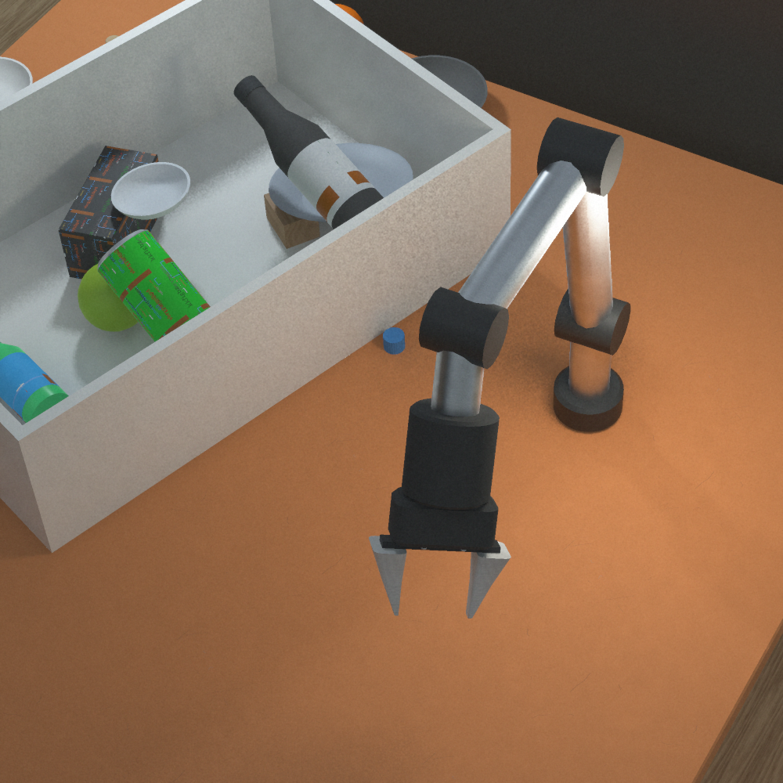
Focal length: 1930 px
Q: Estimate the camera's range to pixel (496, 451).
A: The depth is 1.91 m.
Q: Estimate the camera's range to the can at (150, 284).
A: The depth is 1.92 m.
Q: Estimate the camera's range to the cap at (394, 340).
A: The depth is 1.99 m.
